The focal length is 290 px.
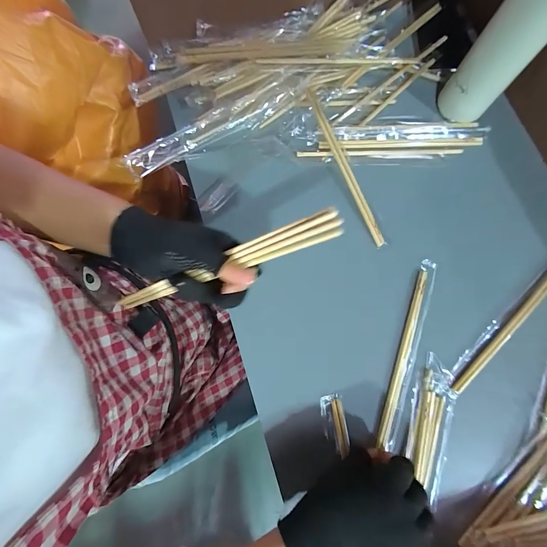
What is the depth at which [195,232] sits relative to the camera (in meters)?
0.274

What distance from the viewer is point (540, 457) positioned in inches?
12.58

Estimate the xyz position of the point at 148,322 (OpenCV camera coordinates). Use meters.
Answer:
(-0.161, 0.064, 0.370)

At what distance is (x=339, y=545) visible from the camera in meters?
0.259

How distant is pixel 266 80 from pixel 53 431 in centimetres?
45.0

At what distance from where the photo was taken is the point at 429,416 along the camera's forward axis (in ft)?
1.093

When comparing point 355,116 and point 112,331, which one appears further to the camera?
point 355,116

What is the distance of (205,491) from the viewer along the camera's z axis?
30.70 inches

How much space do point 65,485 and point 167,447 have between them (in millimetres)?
209

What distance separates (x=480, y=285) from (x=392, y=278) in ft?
0.351

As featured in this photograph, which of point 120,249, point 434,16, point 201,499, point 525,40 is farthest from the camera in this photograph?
point 201,499

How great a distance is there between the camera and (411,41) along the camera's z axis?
44.2 centimetres

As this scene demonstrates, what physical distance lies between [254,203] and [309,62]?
20.5 cm

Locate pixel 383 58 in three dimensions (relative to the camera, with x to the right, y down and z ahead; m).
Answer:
(0.160, -0.313, 0.417)

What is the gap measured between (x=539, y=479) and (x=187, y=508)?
78.3 cm

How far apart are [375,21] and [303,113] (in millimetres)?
161

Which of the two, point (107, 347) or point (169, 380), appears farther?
point (169, 380)

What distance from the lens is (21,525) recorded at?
0.164m

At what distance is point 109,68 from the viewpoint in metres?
0.476

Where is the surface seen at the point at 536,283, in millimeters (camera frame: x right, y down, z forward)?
(339, 13, 370)

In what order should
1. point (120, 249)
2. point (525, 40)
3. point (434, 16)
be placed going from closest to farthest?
point (120, 249)
point (525, 40)
point (434, 16)

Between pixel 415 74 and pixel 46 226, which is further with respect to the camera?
pixel 415 74

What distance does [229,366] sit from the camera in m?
0.421
